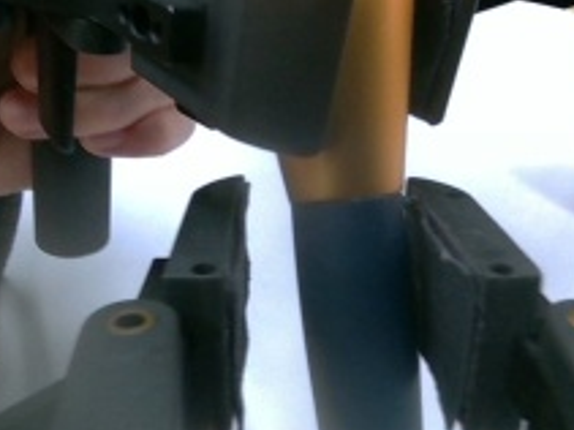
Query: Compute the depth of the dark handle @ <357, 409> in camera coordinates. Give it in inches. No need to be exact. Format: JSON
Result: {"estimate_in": 4}
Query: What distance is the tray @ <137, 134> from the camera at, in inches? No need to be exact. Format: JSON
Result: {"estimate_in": null}
